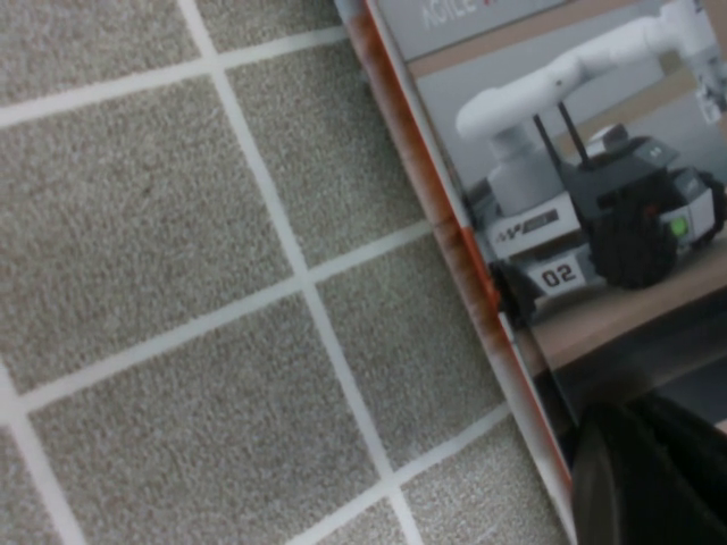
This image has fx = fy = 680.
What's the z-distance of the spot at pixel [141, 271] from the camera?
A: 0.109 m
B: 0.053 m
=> A
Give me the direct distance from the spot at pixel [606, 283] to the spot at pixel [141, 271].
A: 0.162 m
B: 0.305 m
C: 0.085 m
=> C
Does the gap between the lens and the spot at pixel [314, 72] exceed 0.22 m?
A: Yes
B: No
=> B
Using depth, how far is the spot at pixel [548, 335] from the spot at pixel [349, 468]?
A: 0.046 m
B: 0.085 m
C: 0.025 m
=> A
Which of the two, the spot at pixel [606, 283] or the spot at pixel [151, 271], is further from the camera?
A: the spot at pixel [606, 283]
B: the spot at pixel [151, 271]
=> A
